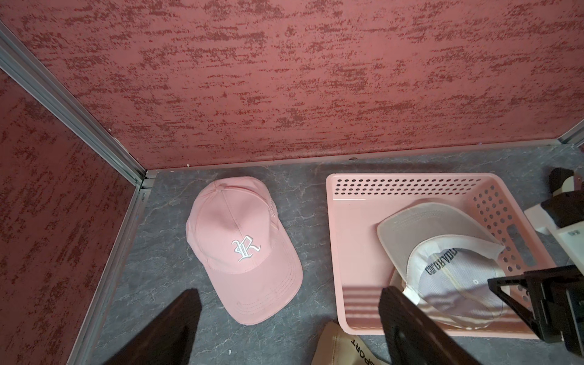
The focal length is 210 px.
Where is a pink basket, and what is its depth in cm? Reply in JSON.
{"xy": [363, 196], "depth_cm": 46.9}
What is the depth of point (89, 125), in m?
0.43
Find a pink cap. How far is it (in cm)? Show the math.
Pixel: (238, 238)
Endpoints: (210, 184), (280, 309)
Apparent size = sqrt((280 - 210)^2 + (309 - 184)^2) = 143 px
Actual size ≈ 24.1 cm
Depth = focal length * actual size / apparent size = 210 * 24.1 / 143 = 35.4 cm
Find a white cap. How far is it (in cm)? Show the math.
Pixel: (443, 251)
Endpoints: (405, 285), (499, 243)
Apparent size = sqrt((499 - 405)^2 + (285 - 243)^2) = 103 px
Actual size ≈ 18.0 cm
Depth = focal length * actual size / apparent size = 210 * 18.0 / 103 = 36.7 cm
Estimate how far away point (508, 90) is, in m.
0.45
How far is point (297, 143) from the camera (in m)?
0.54
